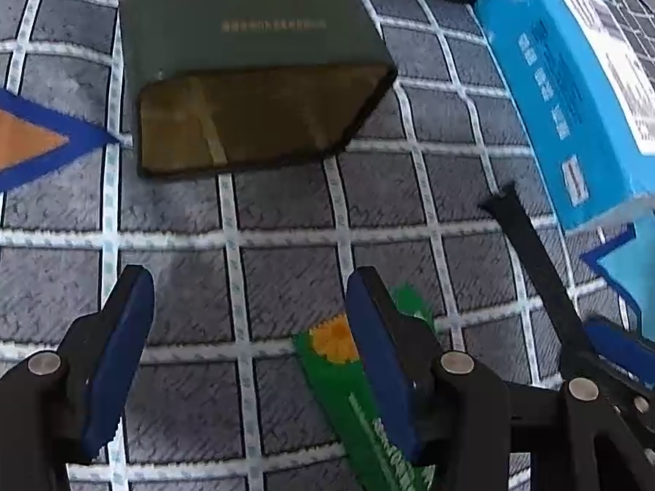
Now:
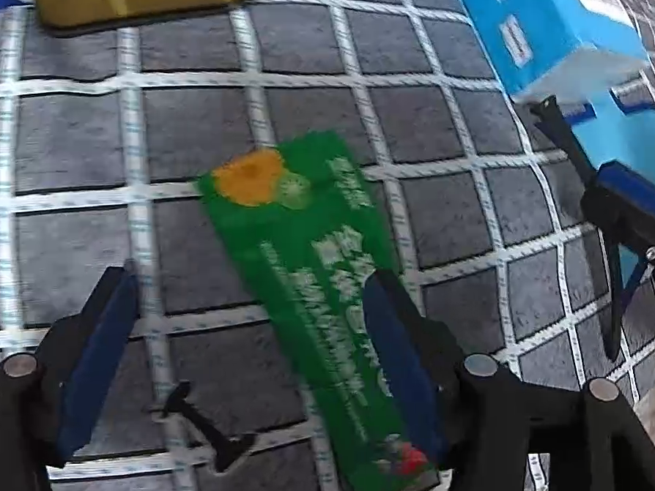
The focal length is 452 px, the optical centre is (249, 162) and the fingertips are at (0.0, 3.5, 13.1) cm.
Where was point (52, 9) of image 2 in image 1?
[151, 155]
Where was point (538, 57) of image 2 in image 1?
[593, 199]
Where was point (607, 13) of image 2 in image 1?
out of view
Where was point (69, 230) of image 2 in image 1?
[175, 382]
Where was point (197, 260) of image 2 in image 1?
[290, 408]
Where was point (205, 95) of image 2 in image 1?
[300, 254]
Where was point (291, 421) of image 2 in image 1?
out of view
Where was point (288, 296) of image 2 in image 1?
[365, 437]
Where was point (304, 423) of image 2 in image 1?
out of view
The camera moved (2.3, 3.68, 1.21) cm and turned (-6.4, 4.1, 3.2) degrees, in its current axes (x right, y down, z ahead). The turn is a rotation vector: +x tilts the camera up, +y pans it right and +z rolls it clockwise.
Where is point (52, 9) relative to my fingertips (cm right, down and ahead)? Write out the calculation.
Same point in image 1: (151, 155)
Lens distortion: too large to triangulate
Estimated depth ≈ 13.3 cm
Right of the camera ≈ -6.5 cm
Down from the camera ≈ -5.1 cm
Offset = (right, down, depth) - fingertips = (-6.5, -5.1, 13.3) - (0.0, 3.5, 13.1) = (-6.5, -8.6, 0.2) cm
Would closing now pinch that exact spot? no
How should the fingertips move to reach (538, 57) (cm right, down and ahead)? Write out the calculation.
Same point in image 1: (593, 199)
Lens distortion: too large to triangulate
Estimated depth ≈ 16.8 cm
Right of the camera ≈ 12.9 cm
Down from the camera ≈ -4.7 cm
Offset = (right, down, depth) - fingertips = (12.9, -4.7, 16.8) - (0.0, 3.5, 13.1) = (12.9, -8.2, 3.7) cm
Would closing now pinch that exact spot? no
